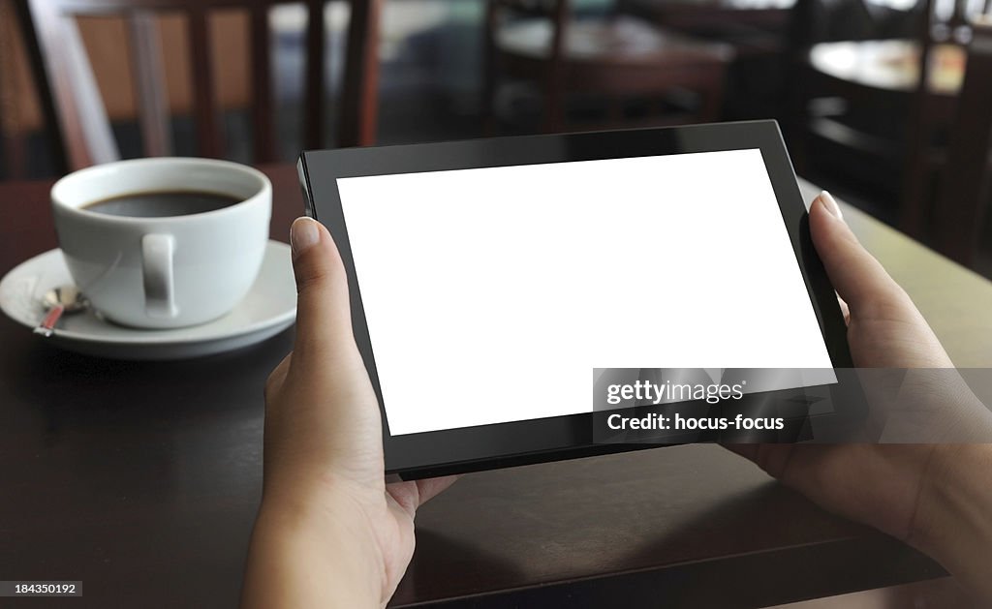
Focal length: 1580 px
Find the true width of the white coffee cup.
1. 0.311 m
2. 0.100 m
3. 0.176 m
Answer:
2.
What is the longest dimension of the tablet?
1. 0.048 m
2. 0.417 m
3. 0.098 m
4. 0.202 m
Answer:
4.
